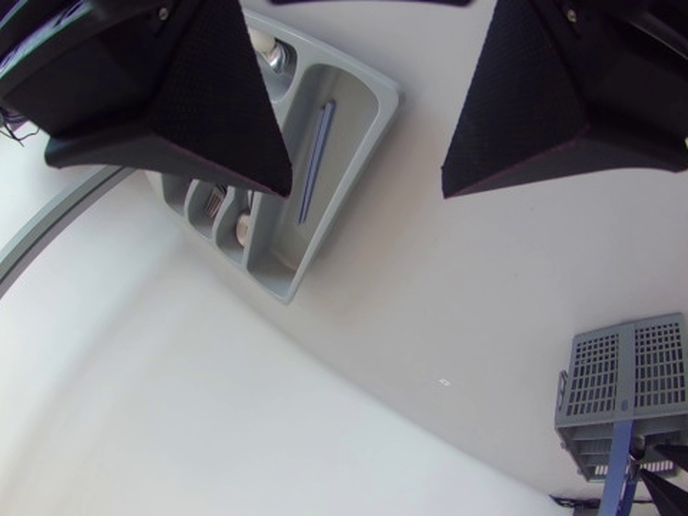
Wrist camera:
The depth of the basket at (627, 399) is 185 millimetres.
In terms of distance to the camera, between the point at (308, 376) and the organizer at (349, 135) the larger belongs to the point at (308, 376).
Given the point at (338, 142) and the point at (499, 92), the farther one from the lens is the point at (338, 142).
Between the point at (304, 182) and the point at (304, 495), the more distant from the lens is the point at (304, 495).
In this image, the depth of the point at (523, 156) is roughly 58 millimetres.
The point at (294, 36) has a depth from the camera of 219 millimetres.
